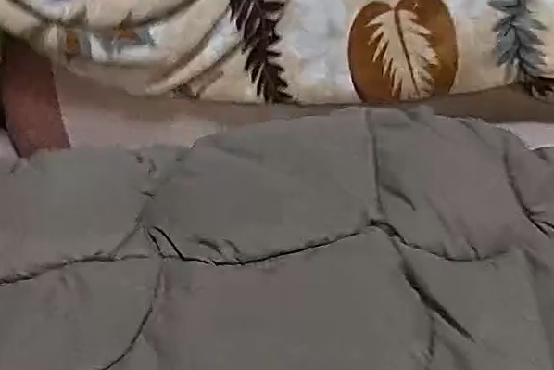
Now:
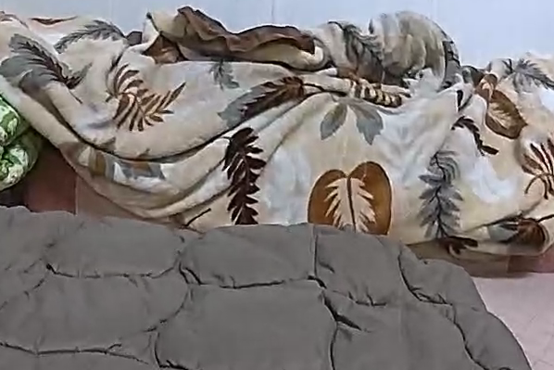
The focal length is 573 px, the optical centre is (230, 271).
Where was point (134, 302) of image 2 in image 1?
[68, 337]
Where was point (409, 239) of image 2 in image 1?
[486, 87]
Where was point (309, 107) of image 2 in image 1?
out of view
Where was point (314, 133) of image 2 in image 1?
out of view
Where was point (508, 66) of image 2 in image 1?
out of view
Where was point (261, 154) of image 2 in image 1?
out of view
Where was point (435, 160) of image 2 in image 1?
out of view
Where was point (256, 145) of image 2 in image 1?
out of view
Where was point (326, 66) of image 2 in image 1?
out of view
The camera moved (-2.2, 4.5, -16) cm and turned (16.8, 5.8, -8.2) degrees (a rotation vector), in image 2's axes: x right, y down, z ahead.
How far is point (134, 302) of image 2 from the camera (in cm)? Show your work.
Match in image 1: (68, 337)
Lens distortion: too large to triangulate
Depth by eye: about 32.3 cm
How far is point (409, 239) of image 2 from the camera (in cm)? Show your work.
Match in image 1: (486, 87)
Lens distortion: too large to triangulate
Depth by eye: about 70.1 cm
